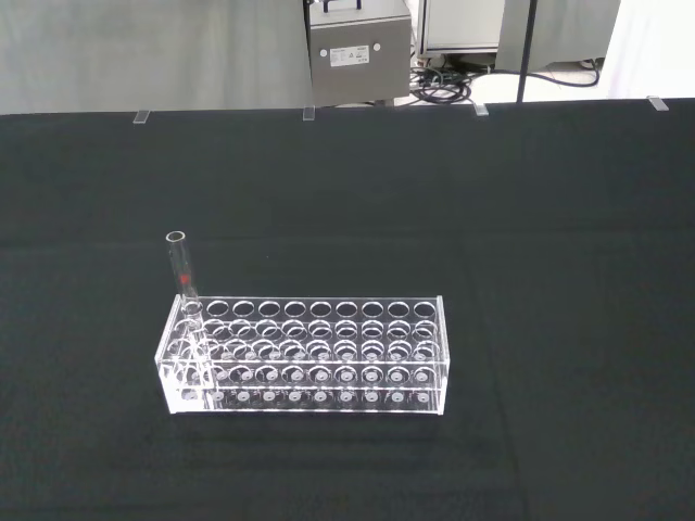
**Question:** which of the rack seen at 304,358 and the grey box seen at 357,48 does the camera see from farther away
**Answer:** The grey box

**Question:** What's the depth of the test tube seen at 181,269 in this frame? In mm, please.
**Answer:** 592 millimeters

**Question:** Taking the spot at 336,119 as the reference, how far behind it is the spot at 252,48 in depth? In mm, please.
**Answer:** 1038 millimeters

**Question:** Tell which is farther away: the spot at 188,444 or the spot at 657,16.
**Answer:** The spot at 657,16

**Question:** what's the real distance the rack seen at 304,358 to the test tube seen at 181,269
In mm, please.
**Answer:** 141 millimeters

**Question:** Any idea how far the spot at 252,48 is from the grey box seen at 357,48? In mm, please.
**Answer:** 353 millimeters

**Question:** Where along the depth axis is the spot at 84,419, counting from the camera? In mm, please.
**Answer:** 607 millimeters

